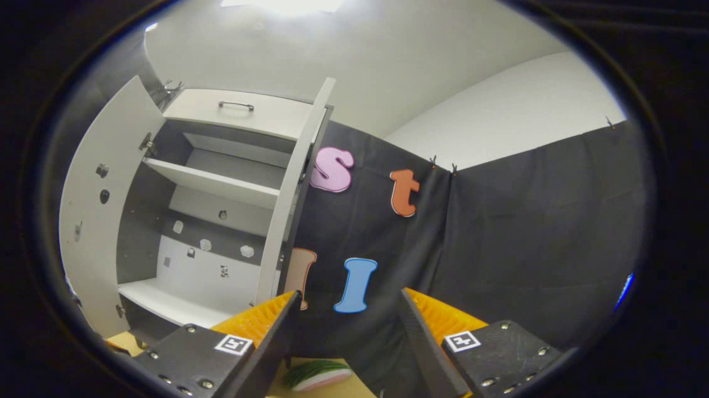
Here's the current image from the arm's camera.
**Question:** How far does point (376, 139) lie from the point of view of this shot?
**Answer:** 105.2 cm

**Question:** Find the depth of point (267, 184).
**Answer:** 69.9 cm

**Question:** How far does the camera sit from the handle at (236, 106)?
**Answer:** 45.1 cm

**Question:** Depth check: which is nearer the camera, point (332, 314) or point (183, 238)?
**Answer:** point (183, 238)

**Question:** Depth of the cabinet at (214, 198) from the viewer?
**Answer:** 64.9 cm

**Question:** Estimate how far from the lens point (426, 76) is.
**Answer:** 126.8 cm

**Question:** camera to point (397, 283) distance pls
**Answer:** 84.5 cm

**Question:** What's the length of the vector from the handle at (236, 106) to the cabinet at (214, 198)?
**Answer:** 41.8 cm

